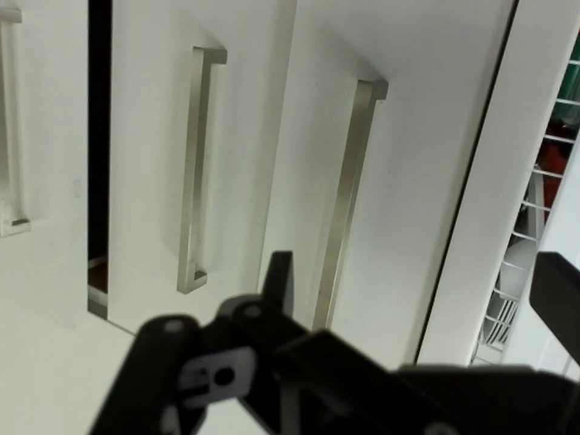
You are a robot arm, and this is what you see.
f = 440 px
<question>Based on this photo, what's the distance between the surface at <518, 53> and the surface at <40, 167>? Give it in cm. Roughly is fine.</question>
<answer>~50 centimetres</answer>
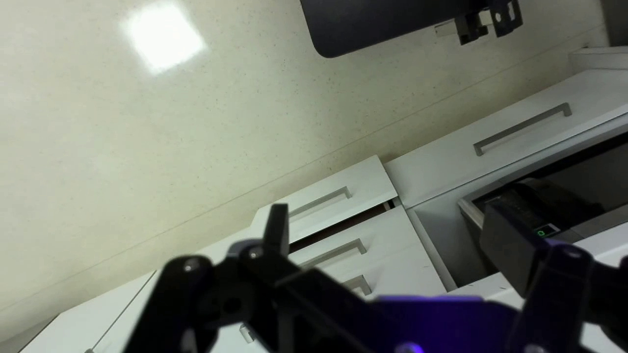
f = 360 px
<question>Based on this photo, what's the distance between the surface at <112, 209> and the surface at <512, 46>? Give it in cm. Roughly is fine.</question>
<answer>~161 centimetres</answer>
